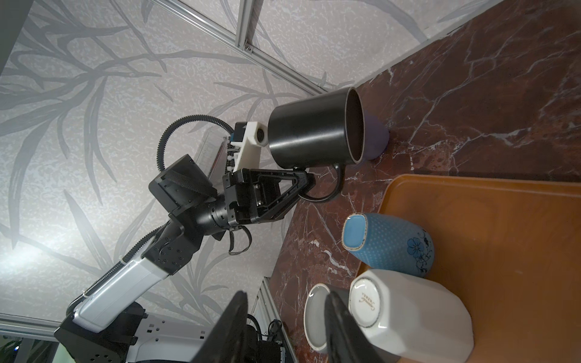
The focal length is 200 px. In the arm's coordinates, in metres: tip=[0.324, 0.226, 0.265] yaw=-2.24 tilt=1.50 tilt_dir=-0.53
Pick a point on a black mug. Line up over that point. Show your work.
Black mug: pixel (315, 126)
Going straight down, the gripper lands: below the picture
Gap right in the picture: about 0.031 m
Gap up in the picture: about 0.162 m
Picture right, in the arm's axes = (cos(yaw), sin(yaw)) = (cos(-2.24), sin(-2.24)) = (-0.620, -0.784)
Picture up, in the arm's axes = (-sin(yaw), cos(yaw)) = (0.784, -0.620)
Move = gap right * picture right + gap up * picture up = 0.031 * (-0.620, -0.784) + 0.162 * (0.784, -0.620) = (0.108, -0.125) m
Target = tip + move = (0.324, 0.226) + (0.108, -0.125) = (0.432, 0.101) m
Distance to move = sqrt(0.108^2 + (-0.125)^2) = 0.165 m
Lined up already (within 0.02 m)? 0.165 >= 0.02, so no
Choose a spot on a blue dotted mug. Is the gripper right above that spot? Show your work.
Blue dotted mug: pixel (384, 240)
Going straight down, the gripper lands: below the picture
Gap right in the picture: about -0.035 m
Gap up in the picture: about 0.124 m
Picture right, in the arm's axes = (cos(yaw), sin(yaw)) = (cos(-2.24), sin(-2.24)) = (-0.620, -0.784)
Picture up, in the arm's axes = (-sin(yaw), cos(yaw)) = (0.784, -0.620)
Move = gap right * picture right + gap up * picture up = -0.035 * (-0.620, -0.784) + 0.124 * (0.784, -0.620) = (0.119, -0.049) m
Target = tip + move = (0.324, 0.226) + (0.119, -0.049) = (0.443, 0.177) m
Distance to move = sqrt(0.119^2 + (-0.049)^2) = 0.129 m
Lined up (within 0.02 m)? 0.129 >= 0.02, so no
